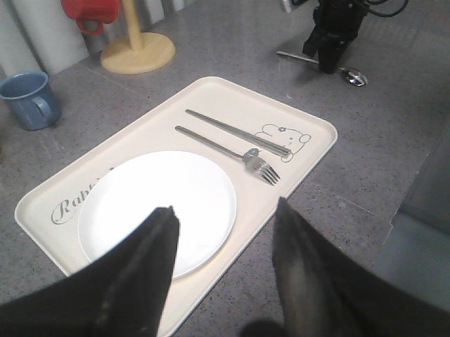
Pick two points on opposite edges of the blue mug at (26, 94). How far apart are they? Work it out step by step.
True size ≈ 9.2 cm
Endpoints: (19, 74), (40, 128)
Size in pixels = √((40 - 19)² + (128 - 74)²) = 58 px
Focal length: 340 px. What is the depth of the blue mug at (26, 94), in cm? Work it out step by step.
Depth = focal length × true size / size in pixels = 340 × 9.2 / 58 = 53.9 cm
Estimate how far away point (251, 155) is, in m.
0.48
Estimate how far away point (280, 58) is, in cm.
66.6
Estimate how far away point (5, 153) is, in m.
0.52
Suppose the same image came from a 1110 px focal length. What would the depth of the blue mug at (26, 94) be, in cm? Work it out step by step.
Depth = focal length × true size / size in pixels = 1110 × 9.2 / 58 = 176.1 cm
